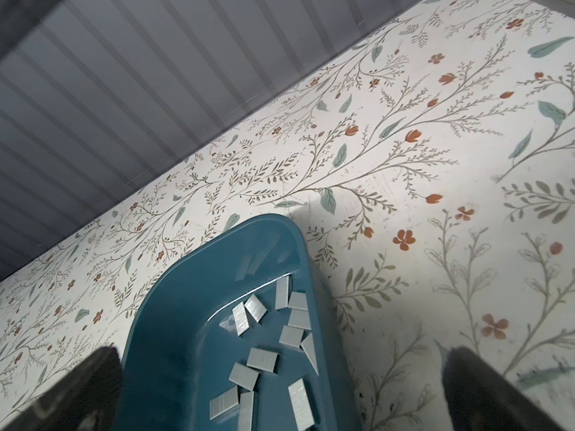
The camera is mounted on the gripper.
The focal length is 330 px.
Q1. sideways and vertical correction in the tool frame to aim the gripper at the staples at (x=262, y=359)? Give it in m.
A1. Move the gripper 0.014m to the left and 0.143m down.

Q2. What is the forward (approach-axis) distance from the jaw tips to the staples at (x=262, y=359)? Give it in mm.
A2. 105mm in the pointing direction.

